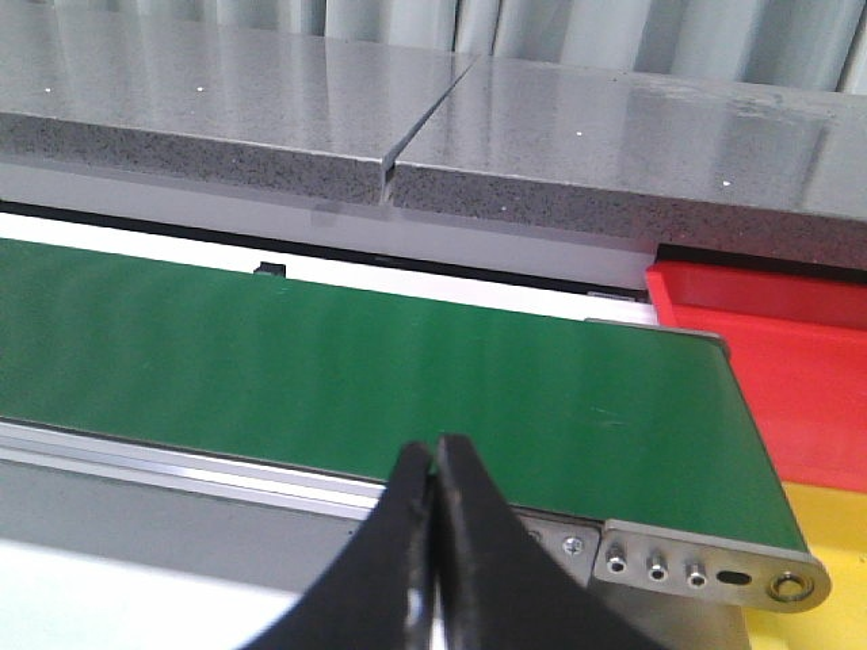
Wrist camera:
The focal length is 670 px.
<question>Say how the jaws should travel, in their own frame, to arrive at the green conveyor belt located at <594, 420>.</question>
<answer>6.9 cm right, 8.0 cm down, 16.5 cm forward.</answer>
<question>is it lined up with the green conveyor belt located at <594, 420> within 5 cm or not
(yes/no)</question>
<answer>No.</answer>
